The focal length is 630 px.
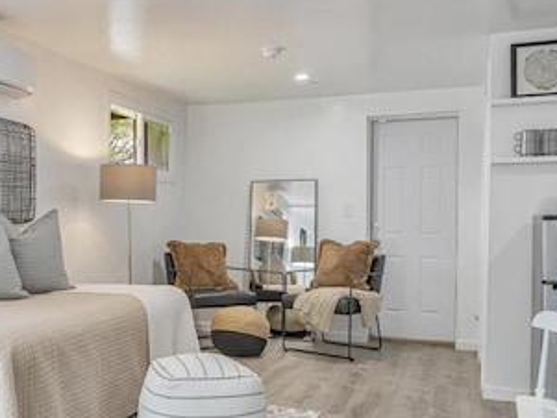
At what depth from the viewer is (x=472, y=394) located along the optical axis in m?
4.17

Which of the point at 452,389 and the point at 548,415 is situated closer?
the point at 548,415

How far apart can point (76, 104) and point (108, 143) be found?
0.49 m

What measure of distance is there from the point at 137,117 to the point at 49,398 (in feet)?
11.2

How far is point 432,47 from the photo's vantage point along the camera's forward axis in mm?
4445

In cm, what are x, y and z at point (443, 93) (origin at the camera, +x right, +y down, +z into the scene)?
(139, -100, 575)

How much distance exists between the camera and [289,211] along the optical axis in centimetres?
611

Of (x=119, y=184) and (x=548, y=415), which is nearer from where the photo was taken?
(x=548, y=415)

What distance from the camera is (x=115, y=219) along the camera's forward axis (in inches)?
198

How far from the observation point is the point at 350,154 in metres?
5.97

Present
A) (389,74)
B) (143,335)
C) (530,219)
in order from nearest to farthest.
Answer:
(143,335) → (530,219) → (389,74)

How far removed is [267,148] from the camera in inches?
245

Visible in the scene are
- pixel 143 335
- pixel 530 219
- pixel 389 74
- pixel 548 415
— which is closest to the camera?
pixel 548 415

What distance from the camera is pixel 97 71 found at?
4.74m

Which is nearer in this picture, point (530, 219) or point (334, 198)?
point (530, 219)

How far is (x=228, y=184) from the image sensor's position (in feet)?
20.6

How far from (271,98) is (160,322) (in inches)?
125

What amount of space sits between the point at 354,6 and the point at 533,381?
2.37 meters

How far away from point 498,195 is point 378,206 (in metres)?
1.89

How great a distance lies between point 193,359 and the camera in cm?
292

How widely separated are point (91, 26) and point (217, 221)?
2.91m

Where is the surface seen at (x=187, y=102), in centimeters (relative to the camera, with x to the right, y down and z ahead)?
(-92, -107, 627)

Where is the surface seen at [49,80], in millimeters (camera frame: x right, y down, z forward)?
(-1584, -890, 4179)
